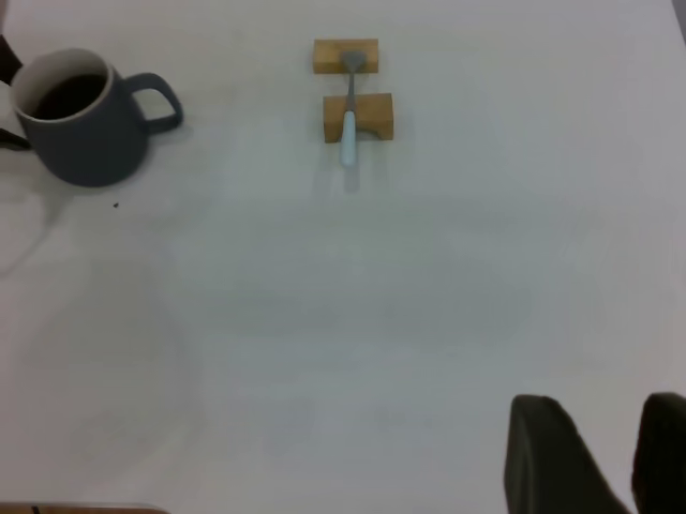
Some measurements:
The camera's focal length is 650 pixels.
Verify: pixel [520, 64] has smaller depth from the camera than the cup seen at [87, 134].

no

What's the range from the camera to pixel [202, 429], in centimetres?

~46.2 cm

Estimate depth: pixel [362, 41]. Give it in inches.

~24.5 in

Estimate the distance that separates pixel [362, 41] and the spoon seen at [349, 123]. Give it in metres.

~0.131 m

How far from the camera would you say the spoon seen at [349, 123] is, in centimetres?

~53.5 cm

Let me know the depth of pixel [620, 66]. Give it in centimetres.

~61.2 cm

